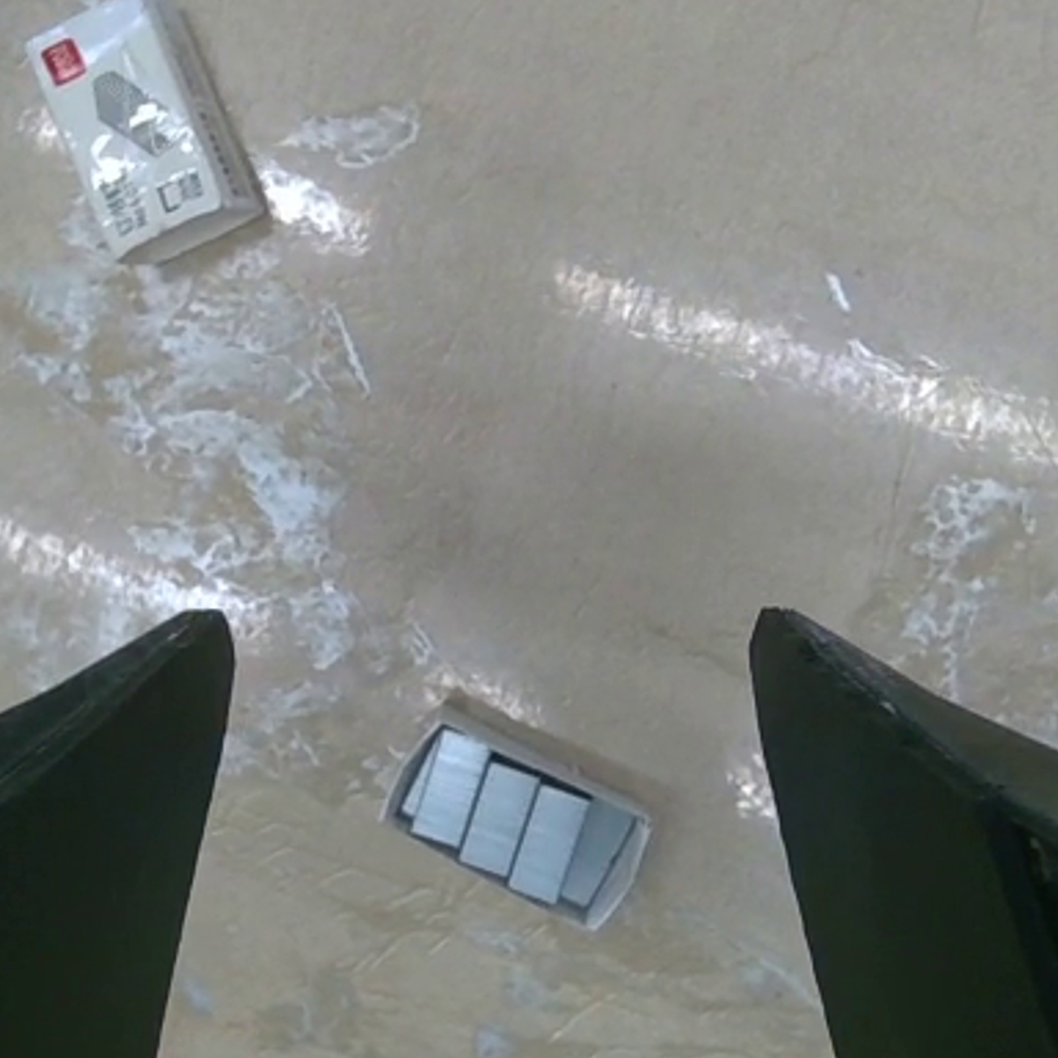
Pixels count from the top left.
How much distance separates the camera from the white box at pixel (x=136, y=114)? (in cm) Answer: 24.3cm
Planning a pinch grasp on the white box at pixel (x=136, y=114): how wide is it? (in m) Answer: 0.035m
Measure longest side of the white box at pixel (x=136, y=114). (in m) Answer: 0.056m
